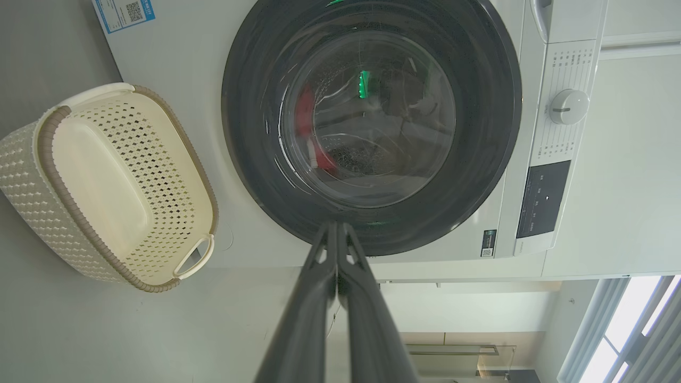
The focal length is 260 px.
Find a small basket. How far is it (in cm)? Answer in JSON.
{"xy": [105, 185], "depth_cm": 45.1}
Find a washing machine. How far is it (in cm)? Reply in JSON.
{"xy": [453, 145], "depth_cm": 43.5}
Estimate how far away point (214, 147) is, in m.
0.467
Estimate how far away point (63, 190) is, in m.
0.276
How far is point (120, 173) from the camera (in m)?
0.451
